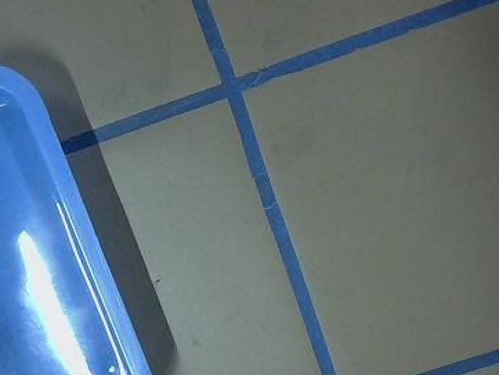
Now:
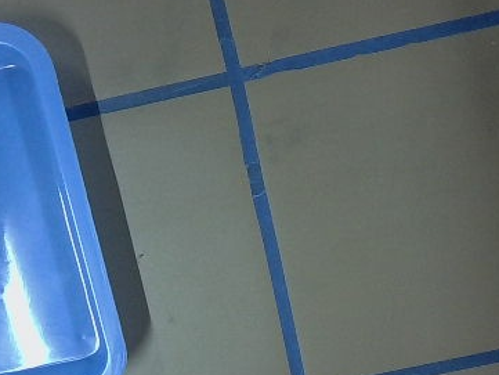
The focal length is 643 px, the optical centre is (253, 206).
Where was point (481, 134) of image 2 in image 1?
[498, 117]
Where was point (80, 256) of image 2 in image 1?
[95, 289]
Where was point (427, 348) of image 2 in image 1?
[464, 343]
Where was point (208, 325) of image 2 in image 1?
[234, 345]
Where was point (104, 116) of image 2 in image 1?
[102, 145]
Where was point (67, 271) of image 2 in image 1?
[84, 306]
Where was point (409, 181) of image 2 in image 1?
[426, 175]
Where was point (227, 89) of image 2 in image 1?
[224, 101]
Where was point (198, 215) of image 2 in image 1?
[210, 234]
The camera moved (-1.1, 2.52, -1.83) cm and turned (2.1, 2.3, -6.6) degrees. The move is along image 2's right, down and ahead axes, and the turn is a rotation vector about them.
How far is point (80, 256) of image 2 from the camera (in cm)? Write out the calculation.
In image 1: (95, 289)
Lens distortion: small
With the camera's turn undone = (95, 289) rotated by (-2.1, -2.3, 6.6) degrees = (56, 294)
Disparity in y = 294 - 256 = 38 px
Pixels from centre = 294 - 206 = 88 px
Depth = (focal length * move down - pixels from centre * move ahead) / disparity = (643 * 2.52 - 88 * (-1.83)) / 38 = (1620.36 - (-161.04)) / 38 = 1781.4 / 38 = 46.9 cm
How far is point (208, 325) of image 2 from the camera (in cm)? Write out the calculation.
In image 1: (234, 345)
Lens distortion: small
With the camera's turn undone = (234, 345) rotated by (-2.1, -2.3, 6.6) degrees = (190, 366)
Disparity in y = 366 - 325 = 41 px
Pixels from centre = 366 - 206 = 160 px
Depth = (focal length * move down - pixels from centre * move ahead) / disparity = (643 * 2.52 - 160 * (-1.83)) / 41 = (1620.36 - (-292.8)) / 41 = 1913.16 / 41 = 46.7 cm
